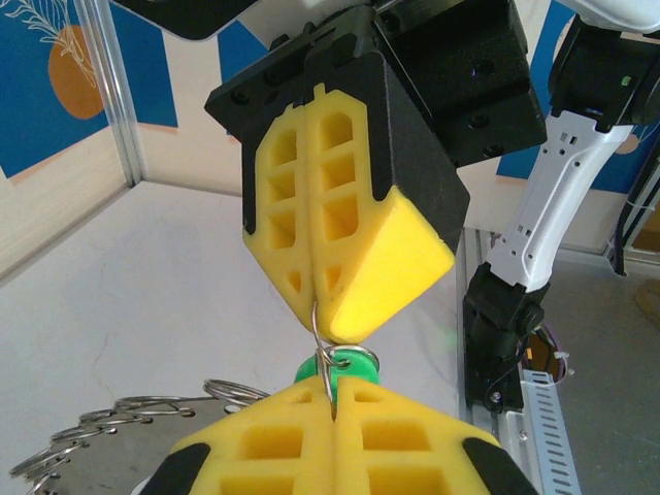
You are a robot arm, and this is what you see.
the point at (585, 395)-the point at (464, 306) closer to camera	point at (585, 395)
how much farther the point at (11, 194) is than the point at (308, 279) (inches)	22.4
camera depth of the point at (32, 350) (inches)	21.5
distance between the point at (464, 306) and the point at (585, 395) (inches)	7.6
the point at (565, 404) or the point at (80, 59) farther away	point at (80, 59)
